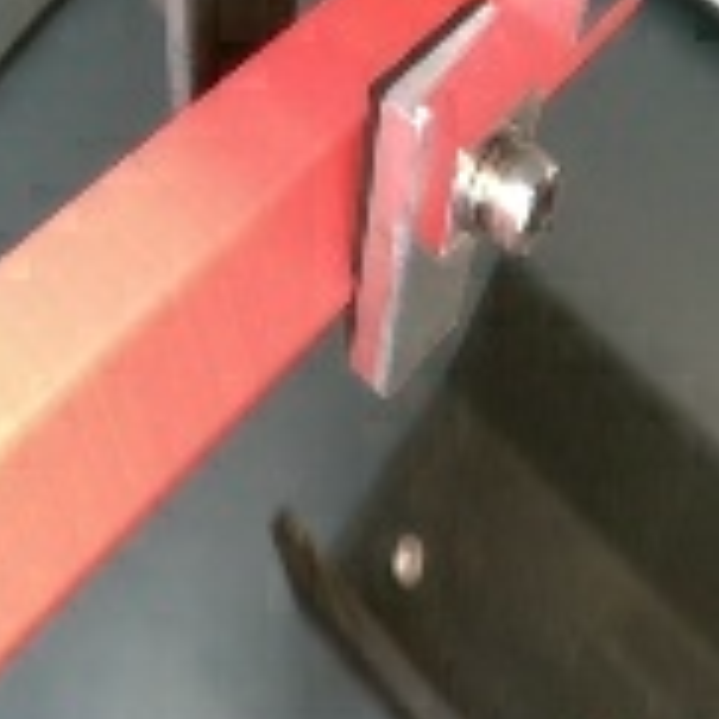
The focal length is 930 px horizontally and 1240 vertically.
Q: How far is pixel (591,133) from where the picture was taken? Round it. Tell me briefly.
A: It's roughly 14 inches from the lens.
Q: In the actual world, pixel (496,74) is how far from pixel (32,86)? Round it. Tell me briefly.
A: They're about 12 inches apart.
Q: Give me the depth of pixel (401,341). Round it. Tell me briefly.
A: I'd say 5 inches.
